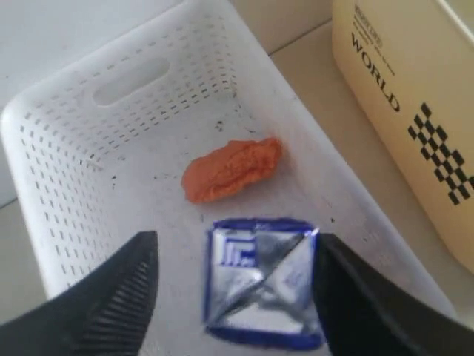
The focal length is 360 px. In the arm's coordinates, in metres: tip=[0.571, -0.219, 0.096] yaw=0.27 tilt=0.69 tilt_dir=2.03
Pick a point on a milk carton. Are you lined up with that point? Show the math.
Milk carton: pixel (263, 285)
Going straight down, the gripper lands at: (248, 261)
Gap right in the picture ≈ 0.006 m
Gap up in the picture ≈ -0.009 m
Picture right, in the arm's axes = (cos(yaw), sin(yaw)) = (cos(0.27), sin(0.27)) = (0.964, 0.267)
Picture up, in the arm's axes = (-sin(yaw), cos(yaw)) = (-0.267, 0.964)
Move = gap right × picture right + gap up × picture up = 0.006 × (0.964, 0.267) + (-0.009) × (-0.267, 0.964) = (0.008, -0.007) m
Goal = tip + move = (0.571, -0.219) + (0.008, -0.007) = (0.579, -0.226) m
Distance to move = √(0.008² + (-0.007)²) = 0.011 m
Lined up (within 0.02 m)? 0.011 < 0.02, so yes
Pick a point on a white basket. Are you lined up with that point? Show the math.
White basket: pixel (67, 170)
Going straight down, the gripper lands at: (248, 261)
Gap right in the picture ≈ -0.127 m
Gap up in the picture ≈ 0.060 m
Picture right, in the arm's axes = (cos(yaw), sin(yaw)) = (cos(0.27), sin(0.27)) = (0.964, 0.267)
Picture up, in the arm's axes = (-sin(yaw), cos(yaw)) = (-0.267, 0.964)
Move = gap right × picture right + gap up × picture up = -0.127 × (0.964, 0.267) + 0.060 × (-0.267, 0.964) = (-0.138, 0.024) m
Goal = tip + move = (0.571, -0.219) + (-0.138, 0.024) = (0.433, -0.195) m
Distance to move = √((-0.138)² + 0.024²) = 0.140 m
Lined up (within 0.02 m)? 0.140 ≥ 0.02, so no
